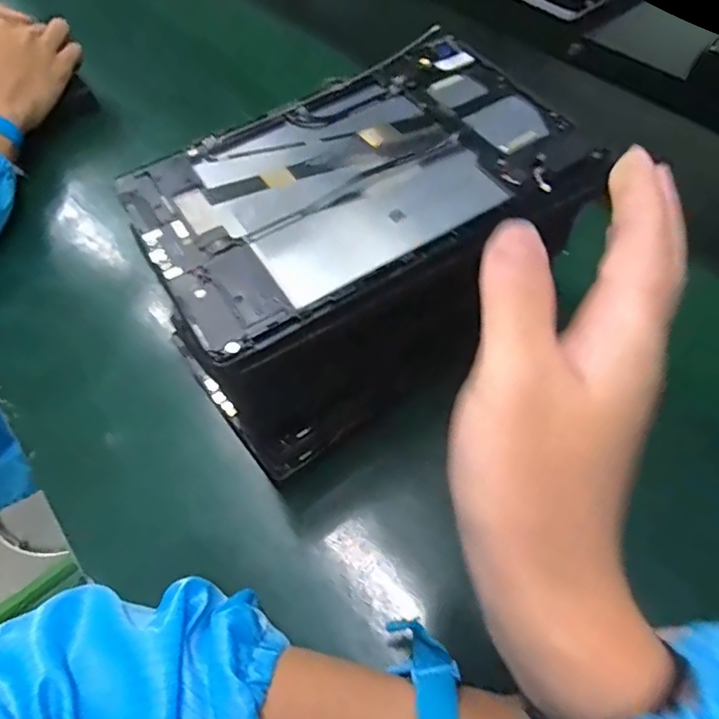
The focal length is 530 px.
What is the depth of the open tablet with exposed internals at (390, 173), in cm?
29.5
